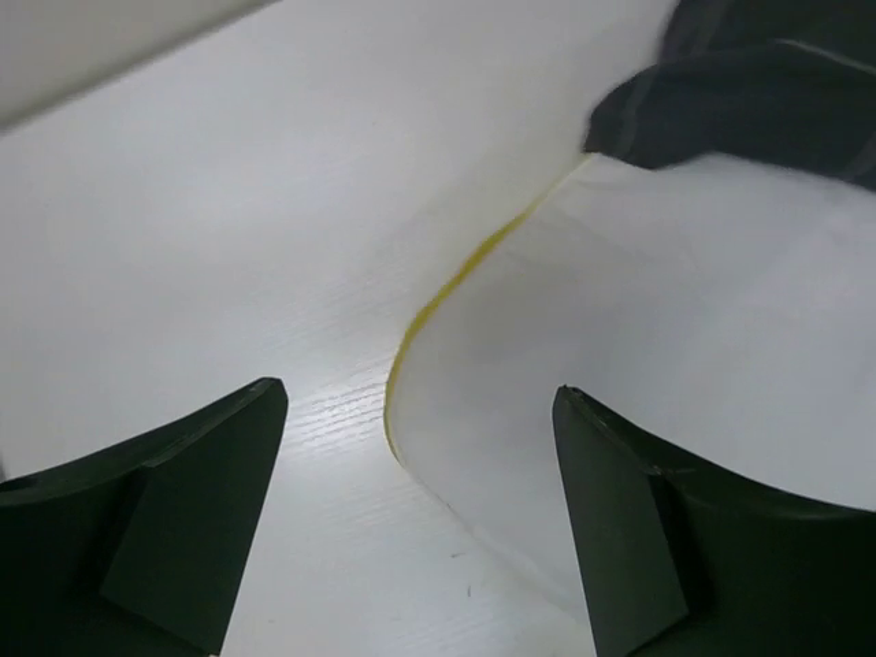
How far must the fingertips go to be at the pillow at column 657, row 356? (Unit: centimetres) -> 23.7 cm
